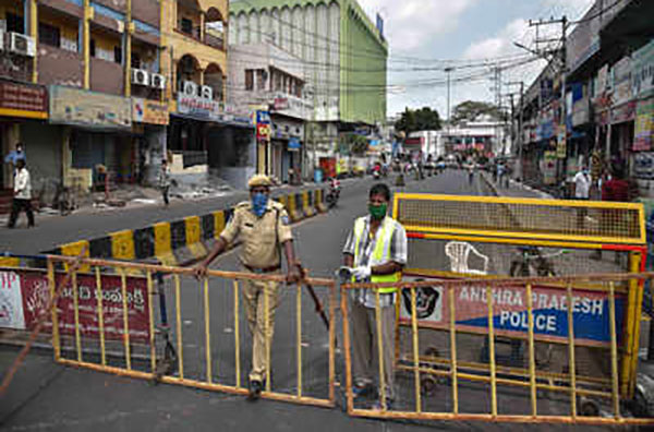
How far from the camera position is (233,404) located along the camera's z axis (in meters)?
3.97

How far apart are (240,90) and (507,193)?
20.3m

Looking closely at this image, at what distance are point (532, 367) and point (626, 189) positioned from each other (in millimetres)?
7185

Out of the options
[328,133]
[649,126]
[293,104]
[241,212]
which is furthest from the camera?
[328,133]

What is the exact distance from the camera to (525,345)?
4309 millimetres

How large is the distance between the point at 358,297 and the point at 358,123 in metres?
60.5

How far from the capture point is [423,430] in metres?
3.61

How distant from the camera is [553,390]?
13.4 ft

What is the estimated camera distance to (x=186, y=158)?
28766 mm

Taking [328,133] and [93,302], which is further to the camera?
[328,133]

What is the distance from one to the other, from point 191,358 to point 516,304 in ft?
10.2

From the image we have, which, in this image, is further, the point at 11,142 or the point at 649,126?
the point at 11,142

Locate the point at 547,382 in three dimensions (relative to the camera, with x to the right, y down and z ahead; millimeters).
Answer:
(1889, 1422, 4277)

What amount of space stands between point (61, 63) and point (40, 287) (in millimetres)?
18012

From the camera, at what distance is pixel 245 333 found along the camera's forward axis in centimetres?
570

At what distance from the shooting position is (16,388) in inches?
166

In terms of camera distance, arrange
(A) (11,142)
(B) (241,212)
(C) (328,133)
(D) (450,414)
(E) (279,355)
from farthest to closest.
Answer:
(C) (328,133) > (A) (11,142) > (E) (279,355) > (B) (241,212) > (D) (450,414)

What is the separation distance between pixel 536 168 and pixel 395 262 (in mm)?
47324

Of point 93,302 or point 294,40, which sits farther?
point 294,40

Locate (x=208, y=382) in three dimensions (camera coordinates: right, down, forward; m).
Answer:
(-0.99, 1.40, 4.20)

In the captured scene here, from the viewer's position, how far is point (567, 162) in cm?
3294

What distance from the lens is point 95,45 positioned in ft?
75.3

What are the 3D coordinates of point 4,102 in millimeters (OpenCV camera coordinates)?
(-10602, -3749, 16453)
